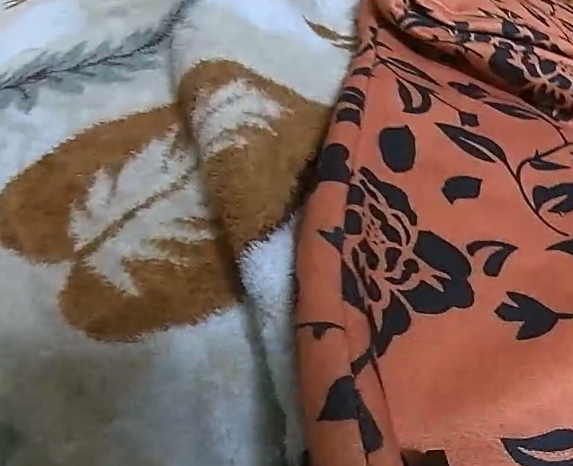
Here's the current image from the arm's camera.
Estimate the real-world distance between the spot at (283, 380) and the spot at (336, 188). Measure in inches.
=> 2.6 inches.
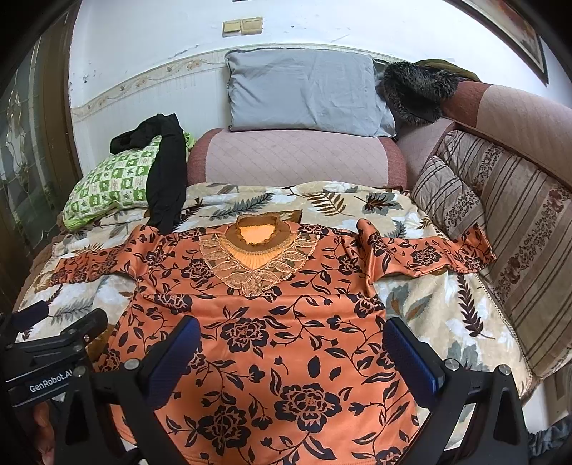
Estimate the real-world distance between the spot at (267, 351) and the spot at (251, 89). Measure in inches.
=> 31.9 inches.
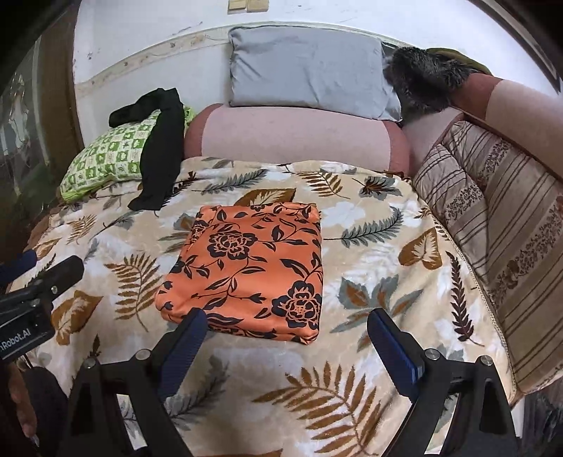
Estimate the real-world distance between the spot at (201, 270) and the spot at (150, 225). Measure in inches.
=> 10.1 inches.
